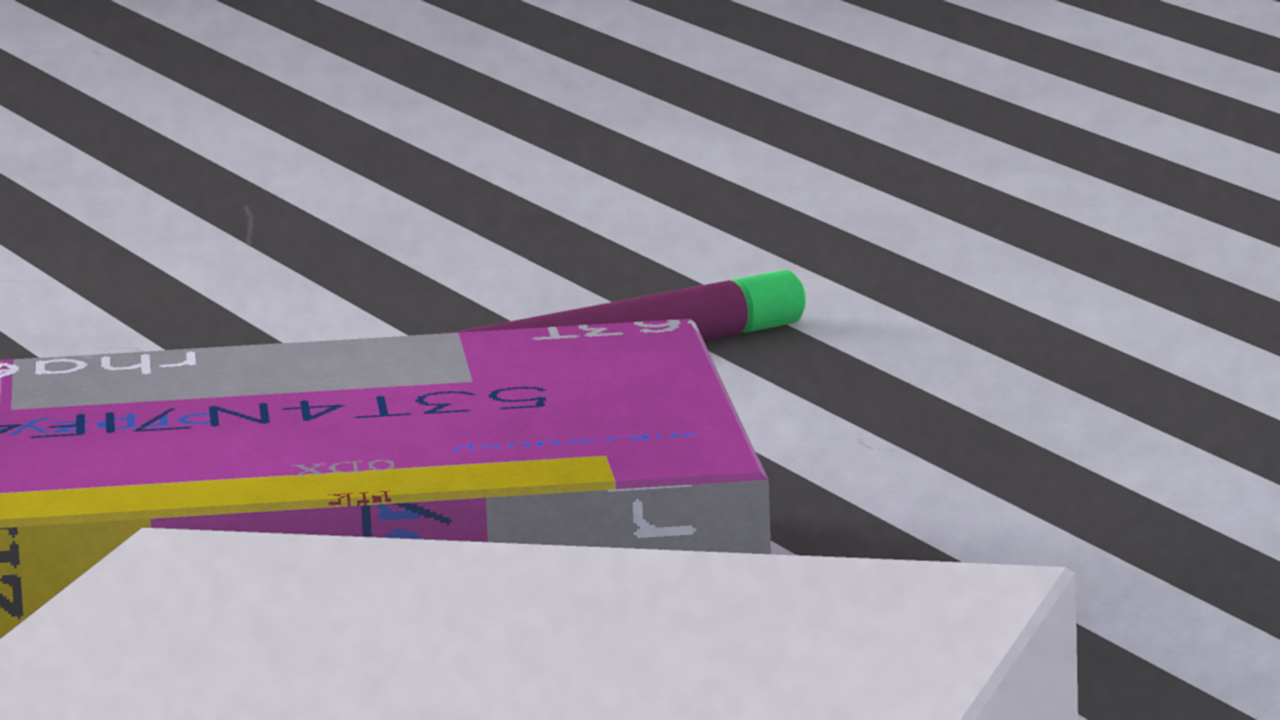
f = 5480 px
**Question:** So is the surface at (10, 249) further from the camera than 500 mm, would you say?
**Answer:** yes

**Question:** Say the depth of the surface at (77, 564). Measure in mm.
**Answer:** 634 mm

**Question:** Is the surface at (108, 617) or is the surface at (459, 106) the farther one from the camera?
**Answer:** the surface at (459, 106)

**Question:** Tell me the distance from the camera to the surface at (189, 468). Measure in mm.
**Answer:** 651 mm

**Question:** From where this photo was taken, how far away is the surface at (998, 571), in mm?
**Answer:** 544 mm

